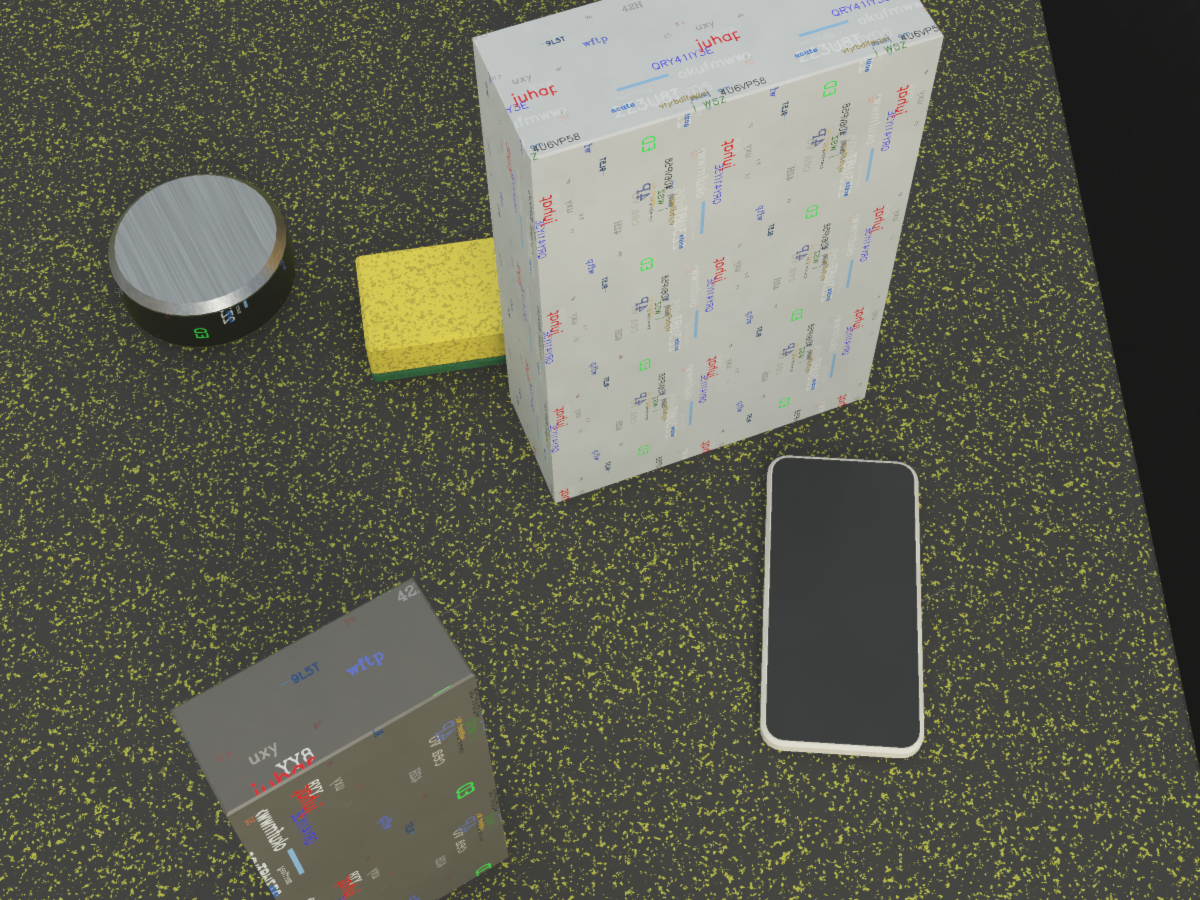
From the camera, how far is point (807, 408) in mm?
808

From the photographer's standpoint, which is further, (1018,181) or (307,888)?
(1018,181)

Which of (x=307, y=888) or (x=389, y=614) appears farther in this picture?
(x=307, y=888)

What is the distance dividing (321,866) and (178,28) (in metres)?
0.527

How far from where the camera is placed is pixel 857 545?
77.1cm

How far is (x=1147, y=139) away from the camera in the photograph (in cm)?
134.3

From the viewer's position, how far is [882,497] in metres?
0.784

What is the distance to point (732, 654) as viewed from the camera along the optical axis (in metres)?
0.754

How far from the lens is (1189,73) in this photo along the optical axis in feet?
4.085

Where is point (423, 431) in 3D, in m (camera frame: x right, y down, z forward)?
(-0.083, -0.009, 0.814)

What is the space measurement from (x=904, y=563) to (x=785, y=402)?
9.2 cm

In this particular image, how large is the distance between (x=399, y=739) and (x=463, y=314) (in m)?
0.301

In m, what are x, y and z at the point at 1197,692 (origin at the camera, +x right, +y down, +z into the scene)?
(0.432, 0.176, 1.260)

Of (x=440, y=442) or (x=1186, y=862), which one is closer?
(x=1186, y=862)

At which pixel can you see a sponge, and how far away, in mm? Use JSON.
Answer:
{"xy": [431, 309], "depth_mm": 815}

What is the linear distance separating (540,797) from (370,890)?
9.8 centimetres

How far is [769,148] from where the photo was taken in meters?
0.632

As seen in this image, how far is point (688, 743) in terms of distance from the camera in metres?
0.734
